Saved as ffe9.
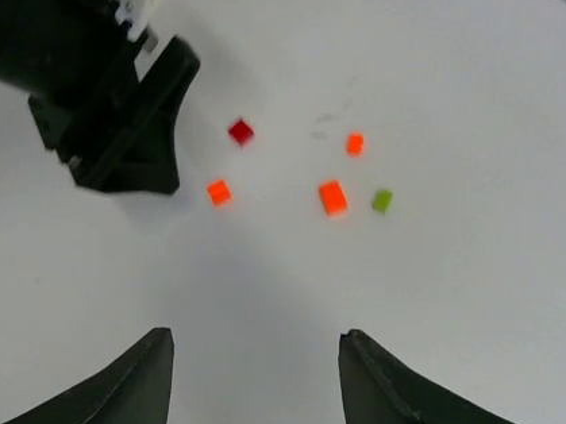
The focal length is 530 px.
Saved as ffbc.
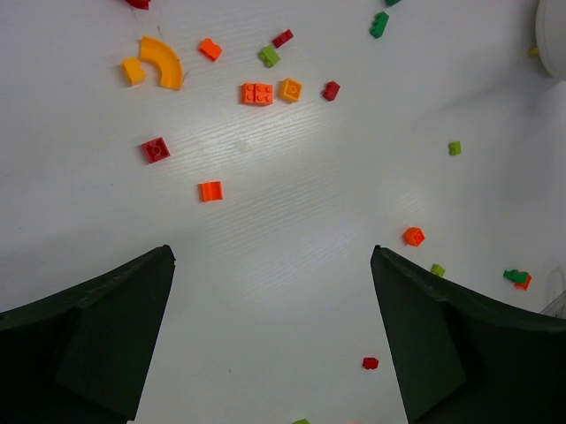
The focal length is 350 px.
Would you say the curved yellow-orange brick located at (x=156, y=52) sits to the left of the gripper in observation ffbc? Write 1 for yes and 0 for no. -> 1
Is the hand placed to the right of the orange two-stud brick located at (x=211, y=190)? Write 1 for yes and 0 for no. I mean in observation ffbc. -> 1
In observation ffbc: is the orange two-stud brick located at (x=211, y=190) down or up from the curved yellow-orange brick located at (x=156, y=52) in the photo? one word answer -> Down
